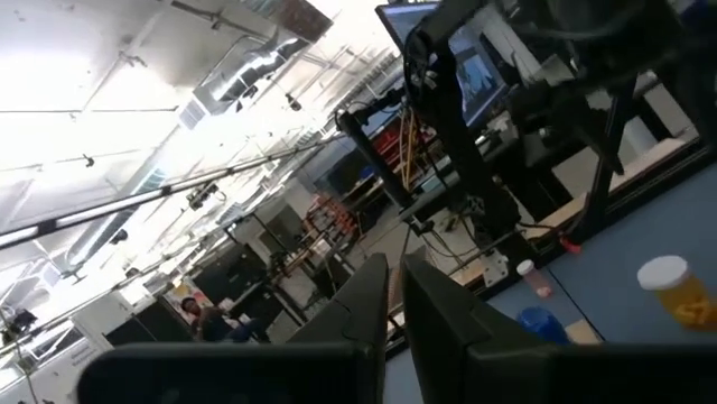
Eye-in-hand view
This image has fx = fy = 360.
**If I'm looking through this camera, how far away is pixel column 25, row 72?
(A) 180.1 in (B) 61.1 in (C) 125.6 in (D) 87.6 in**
D

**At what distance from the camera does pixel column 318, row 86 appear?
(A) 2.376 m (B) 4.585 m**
B

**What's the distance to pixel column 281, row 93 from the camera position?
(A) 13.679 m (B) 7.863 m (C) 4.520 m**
C

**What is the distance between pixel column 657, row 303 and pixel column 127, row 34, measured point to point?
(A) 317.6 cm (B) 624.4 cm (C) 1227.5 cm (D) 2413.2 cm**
A

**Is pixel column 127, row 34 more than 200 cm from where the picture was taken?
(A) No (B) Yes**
B

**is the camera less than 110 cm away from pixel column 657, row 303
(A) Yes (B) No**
A

